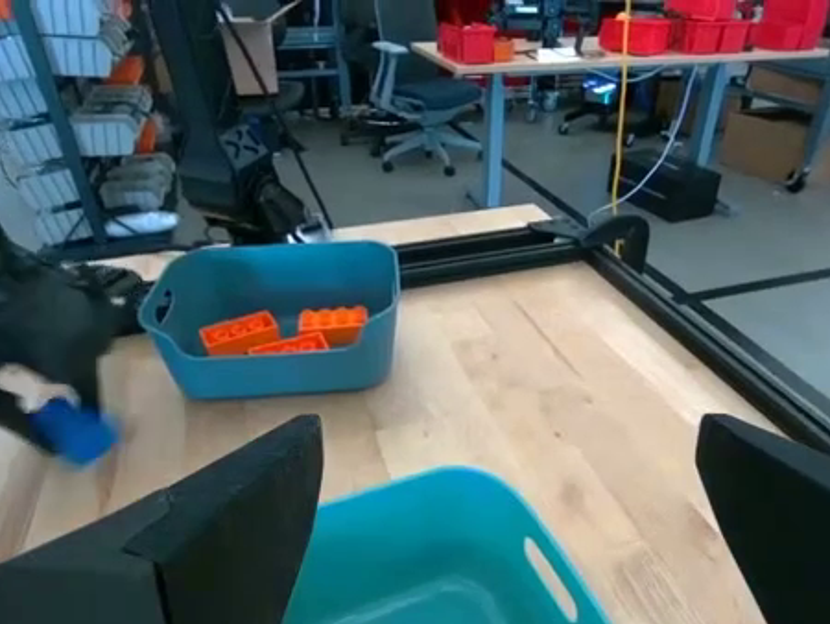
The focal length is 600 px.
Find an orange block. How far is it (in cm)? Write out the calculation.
Location: (251, 331)
Edge pixels: (205, 345), (278, 325)
Apparent size = sqrt((278 - 205)^2 + (345 - 325)^2) = 76 px
Real size: about 6.4 cm
Depth = focal length * real size / apparent size = 600 * 6.4 / 76 = 50.5 cm
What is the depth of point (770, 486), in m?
0.085
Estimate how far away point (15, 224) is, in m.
2.416
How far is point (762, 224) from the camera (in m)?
2.976
